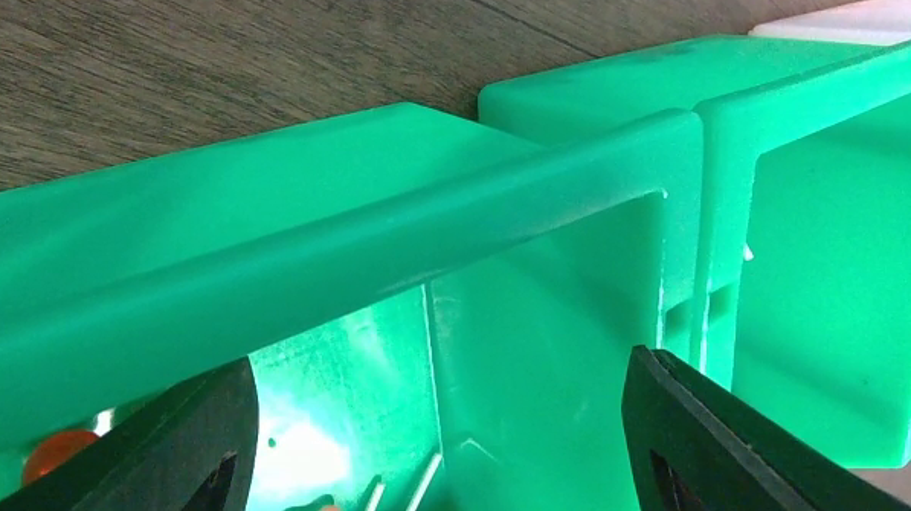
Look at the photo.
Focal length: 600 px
**Which direction and how far sideways to align the fingertips with the bin @ [473, 339]? Use a full sentence.**
Measured sideways from the fingers, the position of the bin @ [473, 339] is 9 mm to the right.

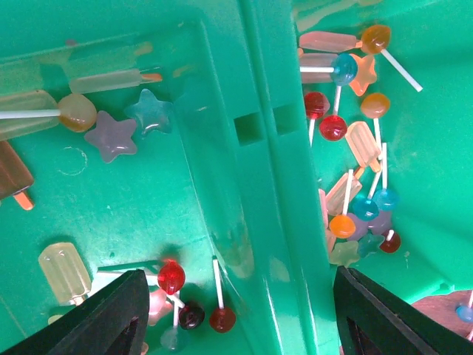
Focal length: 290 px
**Which direction and how far sideways to align the fingertips with the bin @ [253, 211]? Use a full sentence.**
Measured sideways from the fingers, the position of the bin @ [253, 211] is 3 mm to the right.

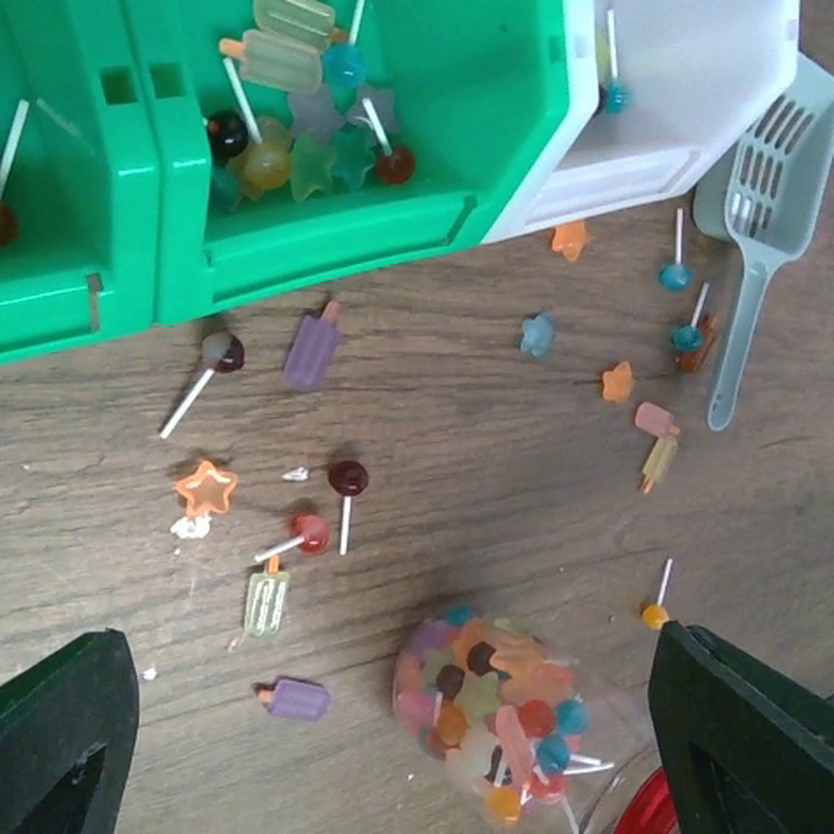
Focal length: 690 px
**Which direction and how far sideways to align the fingertips with the scoop @ [760, 196]? Use a full sentence.**
Measured sideways from the fingers, the position of the scoop @ [760, 196] is 211 mm to the right.

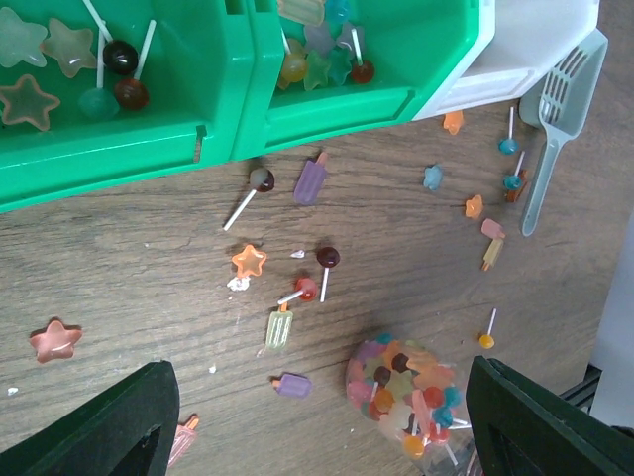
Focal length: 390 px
**Which direction and how far sideways to align the fingertips with the scoop @ [556, 106]? Use a full sentence.**
Measured sideways from the fingers, the position of the scoop @ [556, 106] is 235 mm to the right.

